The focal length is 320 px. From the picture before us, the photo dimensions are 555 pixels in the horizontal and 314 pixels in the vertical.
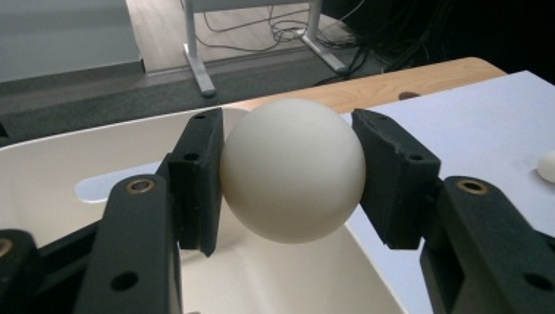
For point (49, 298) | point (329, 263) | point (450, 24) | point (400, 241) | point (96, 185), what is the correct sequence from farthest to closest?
point (450, 24), point (96, 185), point (329, 263), point (400, 241), point (49, 298)

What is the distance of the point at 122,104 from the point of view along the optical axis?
154.5 cm

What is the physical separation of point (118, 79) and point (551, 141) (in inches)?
70.50

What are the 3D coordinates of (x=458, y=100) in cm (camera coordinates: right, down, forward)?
(29.0, -9.0, 51.9)

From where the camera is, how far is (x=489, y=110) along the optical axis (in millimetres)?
507

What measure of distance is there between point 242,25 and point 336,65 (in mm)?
806

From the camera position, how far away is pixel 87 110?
149.0 cm

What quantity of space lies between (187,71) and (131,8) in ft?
3.385

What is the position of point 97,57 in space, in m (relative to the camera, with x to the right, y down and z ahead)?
(-0.975, -0.537, 1.695)

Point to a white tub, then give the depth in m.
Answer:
[22,178], 0.184 m

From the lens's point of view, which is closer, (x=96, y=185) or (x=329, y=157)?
(x=329, y=157)

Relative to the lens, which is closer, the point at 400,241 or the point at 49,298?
the point at 49,298

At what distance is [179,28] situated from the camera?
220.0 centimetres

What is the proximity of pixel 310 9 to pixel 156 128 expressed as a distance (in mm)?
2031

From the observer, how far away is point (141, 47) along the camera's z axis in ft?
6.435

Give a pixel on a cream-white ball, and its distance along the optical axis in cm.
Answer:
[292,179], 9.3 cm

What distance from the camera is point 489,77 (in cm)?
63.1

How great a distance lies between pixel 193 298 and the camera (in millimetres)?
266

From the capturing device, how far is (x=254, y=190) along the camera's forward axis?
0.095 meters
